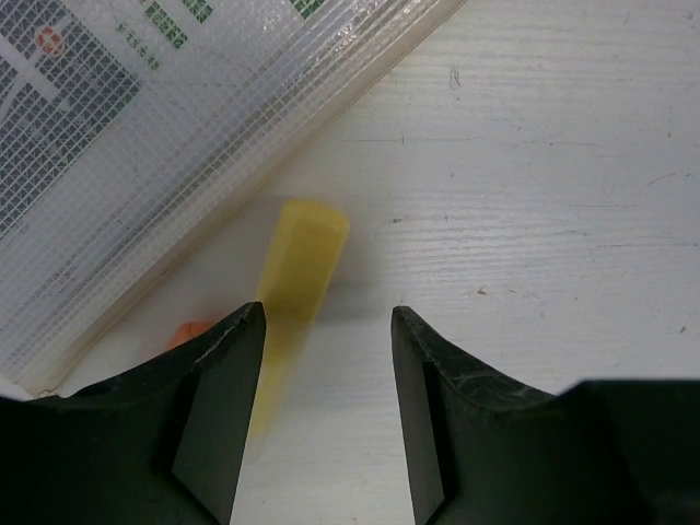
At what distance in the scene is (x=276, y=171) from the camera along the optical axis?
151mm

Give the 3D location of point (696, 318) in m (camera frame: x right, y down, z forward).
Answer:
(0.153, 0.022, 0.183)

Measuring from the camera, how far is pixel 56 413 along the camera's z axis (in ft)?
0.144

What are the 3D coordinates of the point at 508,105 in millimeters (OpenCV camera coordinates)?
(57, -56, 148)

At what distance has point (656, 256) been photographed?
0.171m

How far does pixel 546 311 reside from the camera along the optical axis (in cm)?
17.8

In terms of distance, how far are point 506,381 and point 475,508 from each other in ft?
0.086

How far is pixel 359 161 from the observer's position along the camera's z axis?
0.152m

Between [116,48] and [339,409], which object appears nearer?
[116,48]

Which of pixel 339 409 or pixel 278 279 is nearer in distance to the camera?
pixel 278 279

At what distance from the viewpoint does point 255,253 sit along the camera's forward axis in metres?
0.162

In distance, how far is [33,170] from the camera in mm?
146

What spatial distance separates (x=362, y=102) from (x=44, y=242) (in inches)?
4.93

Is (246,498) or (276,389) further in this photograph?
(246,498)

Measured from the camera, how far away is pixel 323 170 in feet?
0.500

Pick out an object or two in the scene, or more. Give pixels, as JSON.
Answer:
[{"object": "clear mesh pouch", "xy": [165, 131]}]

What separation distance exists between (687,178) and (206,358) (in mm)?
182
